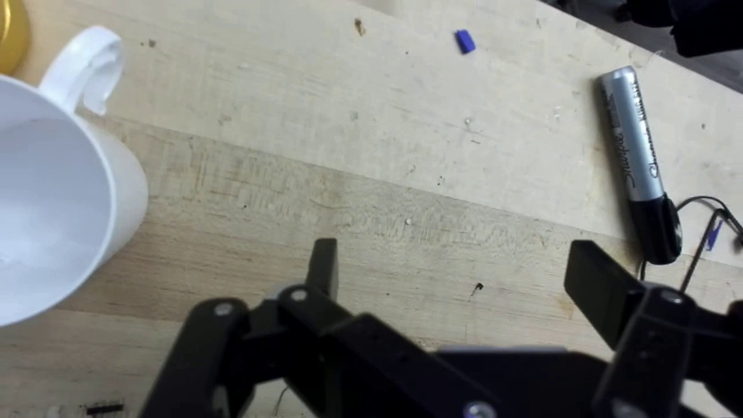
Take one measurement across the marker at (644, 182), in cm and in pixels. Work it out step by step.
Real size ≈ 14.2 cm
Opposite edges: (611, 71), (669, 263)
Size in pixels = sqrt((669 - 611)^2 + (263 - 71)^2) = 201 px
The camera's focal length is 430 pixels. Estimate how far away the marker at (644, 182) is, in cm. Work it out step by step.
Distance from the camera = focal length * real size / size in pixels = 430 * 14.2 / 201 = 30.4 cm
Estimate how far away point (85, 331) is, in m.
0.201
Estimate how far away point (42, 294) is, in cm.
12.7
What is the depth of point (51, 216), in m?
0.189
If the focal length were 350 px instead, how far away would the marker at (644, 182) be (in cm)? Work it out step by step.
Distance from the camera = focal length * real size / size in pixels = 350 * 14.2 / 201 = 24.7 cm
